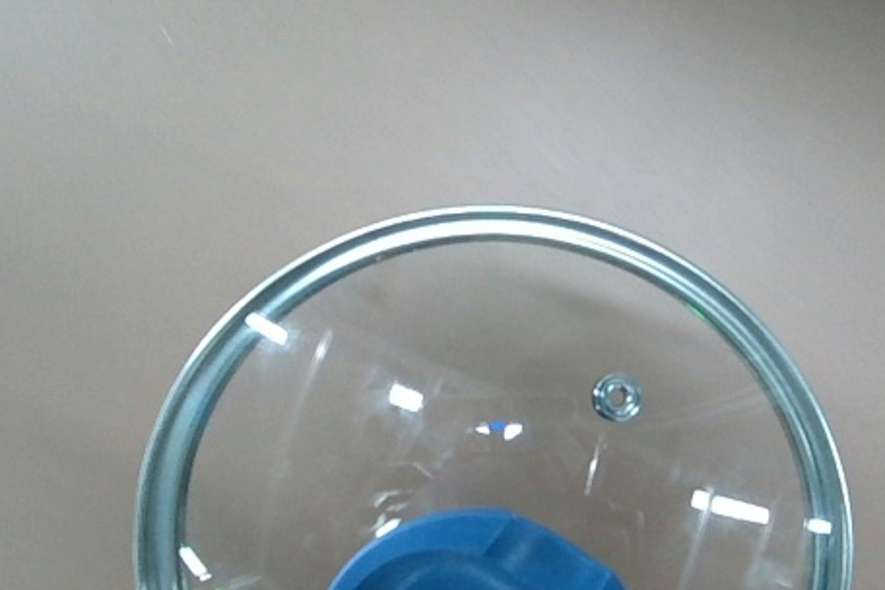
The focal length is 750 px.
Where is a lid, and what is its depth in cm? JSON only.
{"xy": [536, 365], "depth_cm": 35.4}
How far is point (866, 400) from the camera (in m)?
0.38
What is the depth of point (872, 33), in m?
0.36
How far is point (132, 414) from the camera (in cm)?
40.7
